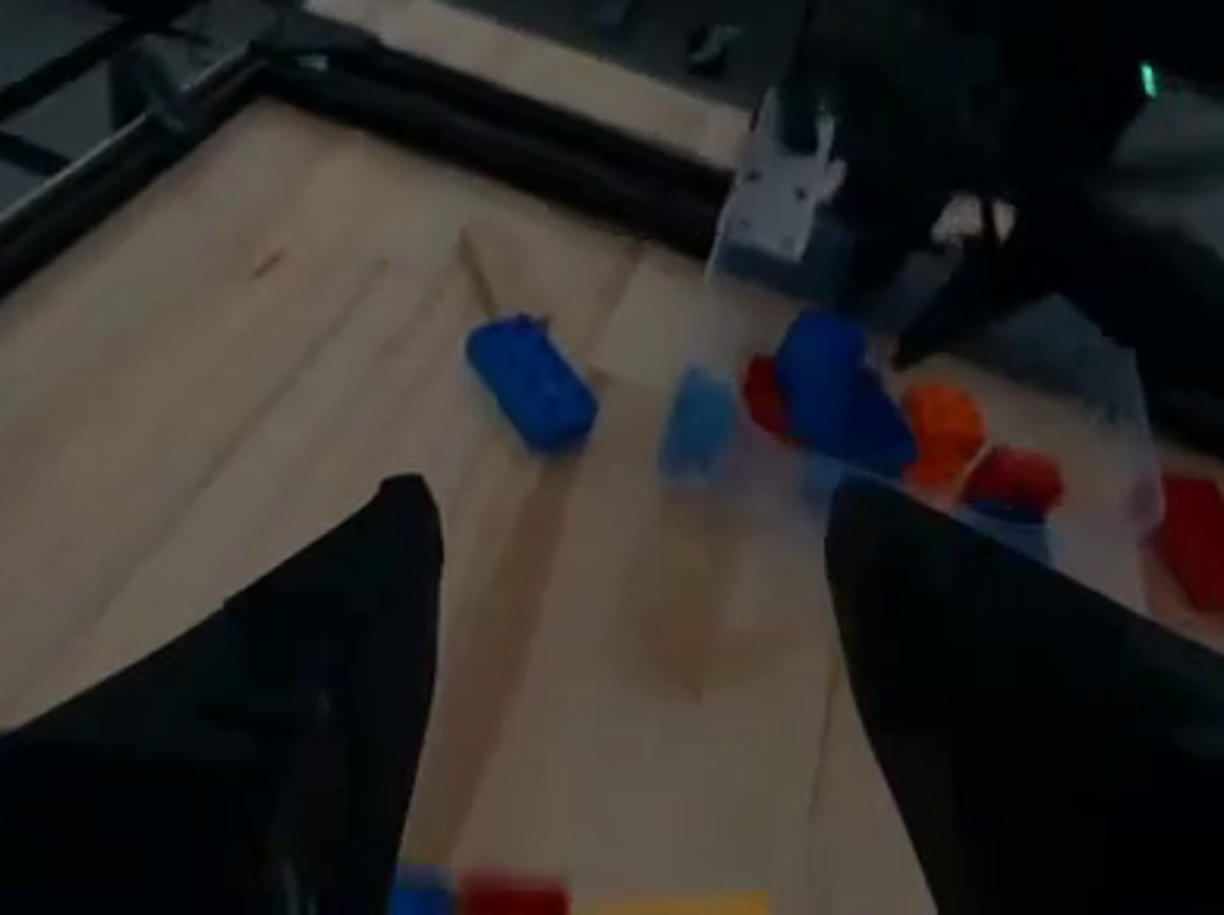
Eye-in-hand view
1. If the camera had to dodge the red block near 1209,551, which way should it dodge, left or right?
left
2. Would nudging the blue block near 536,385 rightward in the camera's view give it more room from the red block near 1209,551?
no
